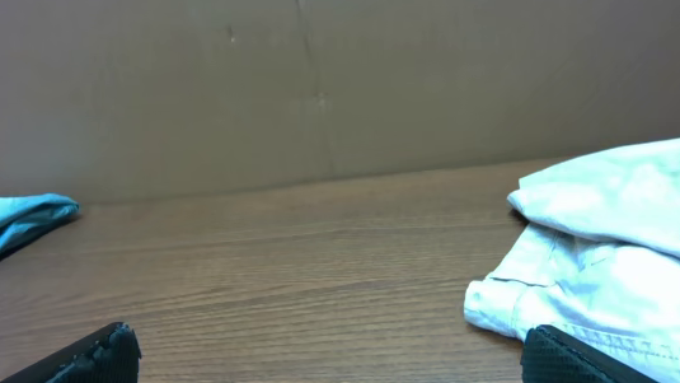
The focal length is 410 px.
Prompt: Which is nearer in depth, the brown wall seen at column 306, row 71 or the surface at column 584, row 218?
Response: the surface at column 584, row 218

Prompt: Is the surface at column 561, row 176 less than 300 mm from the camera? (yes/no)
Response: no

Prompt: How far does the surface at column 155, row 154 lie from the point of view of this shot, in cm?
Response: 66.9 cm

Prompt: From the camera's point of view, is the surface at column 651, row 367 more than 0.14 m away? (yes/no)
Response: yes

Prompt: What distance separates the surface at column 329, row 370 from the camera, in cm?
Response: 31.7 cm

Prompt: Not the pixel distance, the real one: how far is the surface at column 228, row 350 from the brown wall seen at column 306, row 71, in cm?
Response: 38.1 cm

